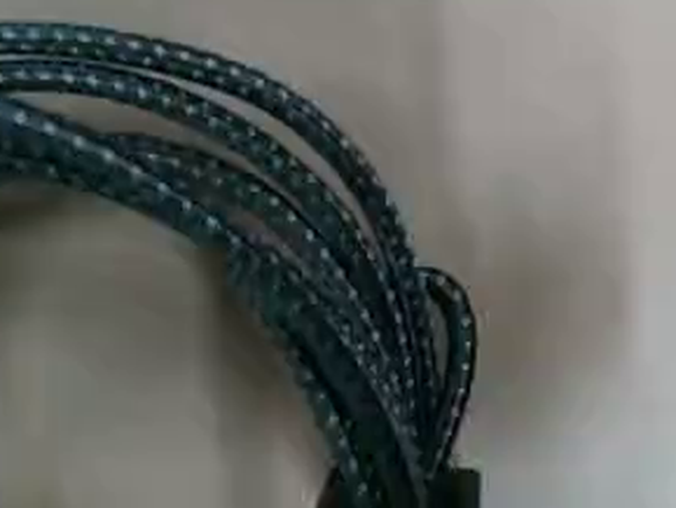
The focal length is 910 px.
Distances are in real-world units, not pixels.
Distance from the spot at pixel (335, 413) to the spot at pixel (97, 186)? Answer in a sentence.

From the spot at pixel (97, 186) to the spot at pixel (335, 413) it is 0.045 m.

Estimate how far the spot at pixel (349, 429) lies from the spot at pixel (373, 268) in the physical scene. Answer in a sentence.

The actual distance between the spot at pixel (373, 268) and the spot at pixel (349, 429) is close to 0.026 m.

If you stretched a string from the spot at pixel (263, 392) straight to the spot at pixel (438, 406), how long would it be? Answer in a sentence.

The direct distance between the spot at pixel (263, 392) and the spot at pixel (438, 406) works out to 0.034 m.

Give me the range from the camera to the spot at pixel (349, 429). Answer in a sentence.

Relative to the camera, the spot at pixel (349, 429) sits at a depth of 0.130 m.

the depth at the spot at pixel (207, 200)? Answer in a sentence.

In camera coordinates, the spot at pixel (207, 200) has a depth of 0.128 m.

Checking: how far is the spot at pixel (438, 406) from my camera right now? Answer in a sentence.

Along the camera's viewing axis, the spot at pixel (438, 406) is 0.150 m out.

